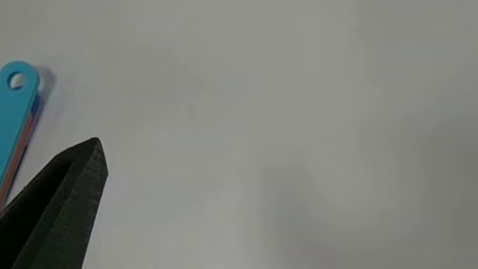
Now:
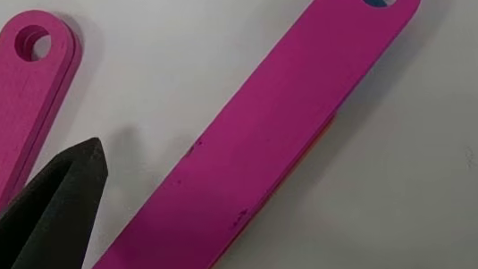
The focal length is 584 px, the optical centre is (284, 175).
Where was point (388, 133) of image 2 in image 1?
out of view
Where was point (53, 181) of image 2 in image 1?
on the gripper
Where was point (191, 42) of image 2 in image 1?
out of view
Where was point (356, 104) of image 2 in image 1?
out of view
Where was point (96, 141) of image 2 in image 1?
on the gripper
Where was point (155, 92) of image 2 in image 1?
out of view
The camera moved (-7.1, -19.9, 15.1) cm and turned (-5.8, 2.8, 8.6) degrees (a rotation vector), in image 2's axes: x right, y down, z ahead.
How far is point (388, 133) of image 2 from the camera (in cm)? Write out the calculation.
Match in image 1: out of view, so can't triangulate
Depth by eye ≈ 13.9 cm
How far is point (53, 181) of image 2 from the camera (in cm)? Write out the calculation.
Match in image 1: it moves with the camera, so can't triangulate
Depth by eye ≈ 11.0 cm
